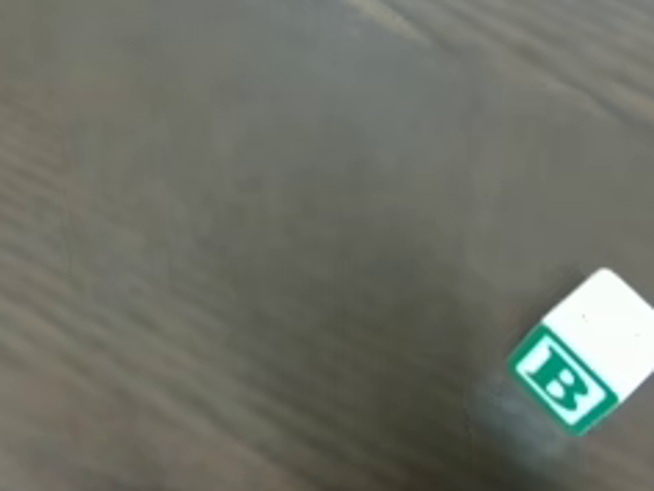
- Camera distance of the block at column 602, row 340?
A) 6 in
B) 16 in
C) 10 in
- C) 10 in
- Across, is the block at column 602, row 340 bigger than 3 in?
A) No
B) Yes
- A) No
